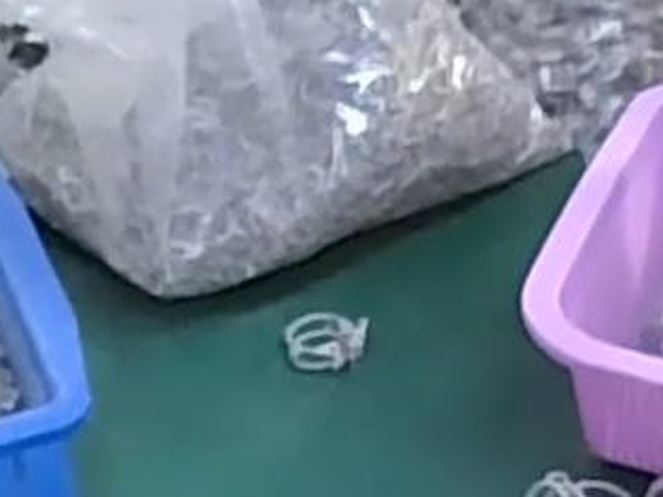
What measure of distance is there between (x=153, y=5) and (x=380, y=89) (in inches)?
3.76

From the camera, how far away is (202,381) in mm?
554

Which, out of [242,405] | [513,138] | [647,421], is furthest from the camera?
[513,138]

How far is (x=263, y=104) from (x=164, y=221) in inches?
2.40

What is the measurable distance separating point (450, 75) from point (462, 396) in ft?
0.463

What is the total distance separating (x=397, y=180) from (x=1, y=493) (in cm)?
21.6

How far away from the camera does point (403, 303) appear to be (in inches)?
22.87

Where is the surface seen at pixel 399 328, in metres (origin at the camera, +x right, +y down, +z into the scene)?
(0.027, 0.032, 0.566)

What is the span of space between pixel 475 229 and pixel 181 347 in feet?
0.468

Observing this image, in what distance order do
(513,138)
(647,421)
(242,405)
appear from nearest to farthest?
1. (647,421)
2. (242,405)
3. (513,138)

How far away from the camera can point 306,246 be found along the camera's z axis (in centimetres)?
57.2

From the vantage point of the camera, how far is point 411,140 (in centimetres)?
58.1

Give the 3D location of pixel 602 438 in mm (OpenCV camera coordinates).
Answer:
(95, 67, 494)

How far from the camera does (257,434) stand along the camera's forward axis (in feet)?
1.733

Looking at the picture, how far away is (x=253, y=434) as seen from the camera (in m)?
0.528

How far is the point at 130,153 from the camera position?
0.554 m

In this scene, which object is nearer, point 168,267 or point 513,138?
point 168,267

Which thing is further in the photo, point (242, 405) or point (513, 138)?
point (513, 138)

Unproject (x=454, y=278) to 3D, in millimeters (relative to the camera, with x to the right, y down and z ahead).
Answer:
(51, 13, 591)

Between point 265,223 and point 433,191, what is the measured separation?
0.087 metres

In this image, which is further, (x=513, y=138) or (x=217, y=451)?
(x=513, y=138)

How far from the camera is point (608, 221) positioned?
522mm

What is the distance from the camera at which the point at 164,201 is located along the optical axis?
21.71 inches
